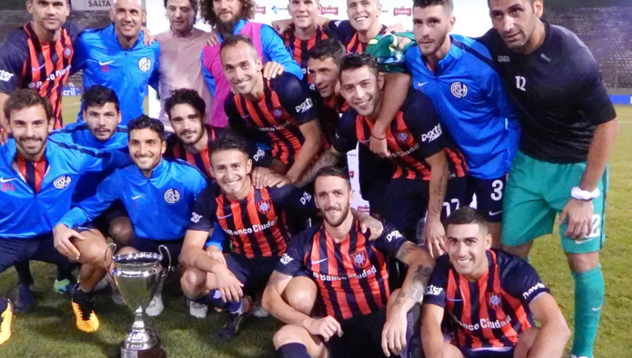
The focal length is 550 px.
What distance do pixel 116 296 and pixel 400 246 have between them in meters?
1.98

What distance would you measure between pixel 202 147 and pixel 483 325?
6.87 ft

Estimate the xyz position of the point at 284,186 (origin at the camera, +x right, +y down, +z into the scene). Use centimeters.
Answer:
(-18, 4, 316)

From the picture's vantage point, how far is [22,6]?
27504 mm

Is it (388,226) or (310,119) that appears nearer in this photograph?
(388,226)

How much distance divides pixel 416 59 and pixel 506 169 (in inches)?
29.8

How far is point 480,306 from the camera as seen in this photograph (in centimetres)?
226

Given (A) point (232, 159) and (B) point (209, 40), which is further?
(B) point (209, 40)

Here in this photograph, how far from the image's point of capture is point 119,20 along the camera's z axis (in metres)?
3.82

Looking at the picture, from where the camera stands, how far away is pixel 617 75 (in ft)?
75.0

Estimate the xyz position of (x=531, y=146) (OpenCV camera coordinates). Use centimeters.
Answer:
(105, -16, 271)

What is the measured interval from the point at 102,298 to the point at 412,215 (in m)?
2.07

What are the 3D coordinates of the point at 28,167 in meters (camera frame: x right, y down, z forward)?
(-1.66, -0.06, 3.10)

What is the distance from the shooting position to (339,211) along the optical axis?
8.33ft

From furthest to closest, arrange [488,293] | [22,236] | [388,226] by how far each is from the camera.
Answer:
[22,236]
[388,226]
[488,293]

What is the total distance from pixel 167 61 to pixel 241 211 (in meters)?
1.74

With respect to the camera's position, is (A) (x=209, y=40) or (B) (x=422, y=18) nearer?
(B) (x=422, y=18)

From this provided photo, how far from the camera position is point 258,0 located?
777 cm

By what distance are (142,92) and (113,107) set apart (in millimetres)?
629

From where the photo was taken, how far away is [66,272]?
3591 mm

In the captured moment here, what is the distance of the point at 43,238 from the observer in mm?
3278

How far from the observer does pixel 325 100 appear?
3.48m

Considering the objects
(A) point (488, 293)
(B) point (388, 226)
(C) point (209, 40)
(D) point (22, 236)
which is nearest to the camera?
(A) point (488, 293)
